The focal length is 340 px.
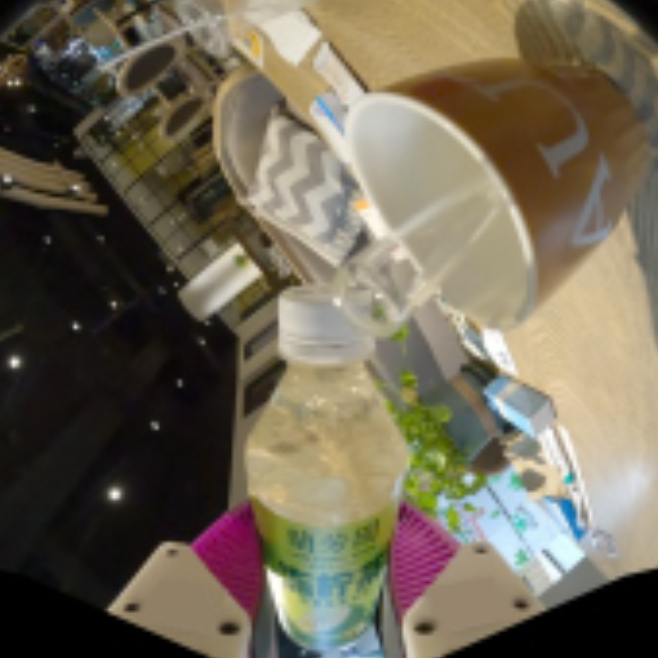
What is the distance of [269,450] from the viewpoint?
9.5 cm

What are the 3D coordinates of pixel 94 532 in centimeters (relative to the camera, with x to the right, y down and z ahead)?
(-185.2, 151.9, 177.4)

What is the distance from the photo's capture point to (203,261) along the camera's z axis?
581.1 centimetres

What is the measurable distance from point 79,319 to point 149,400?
1.324m

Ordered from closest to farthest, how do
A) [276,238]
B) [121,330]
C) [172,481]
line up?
[276,238] < [172,481] < [121,330]

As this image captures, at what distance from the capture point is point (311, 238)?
1.242 metres

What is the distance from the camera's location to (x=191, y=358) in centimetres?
521.7

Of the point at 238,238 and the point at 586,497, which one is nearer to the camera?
the point at 586,497

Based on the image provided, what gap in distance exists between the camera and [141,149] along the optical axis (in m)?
4.781

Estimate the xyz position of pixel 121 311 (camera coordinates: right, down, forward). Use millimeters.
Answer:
(-2733, -301, 3877)

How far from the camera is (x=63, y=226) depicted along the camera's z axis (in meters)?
3.537

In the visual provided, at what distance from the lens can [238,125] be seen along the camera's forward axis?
40.11 inches

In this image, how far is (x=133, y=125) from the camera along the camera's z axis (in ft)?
14.901

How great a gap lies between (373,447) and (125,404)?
3.860 m

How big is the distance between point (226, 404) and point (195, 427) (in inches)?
21.23

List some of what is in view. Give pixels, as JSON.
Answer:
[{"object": "water-filled bottle", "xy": [327, 478]}]

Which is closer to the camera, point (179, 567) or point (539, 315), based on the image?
point (179, 567)

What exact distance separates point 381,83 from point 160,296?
5.609 metres
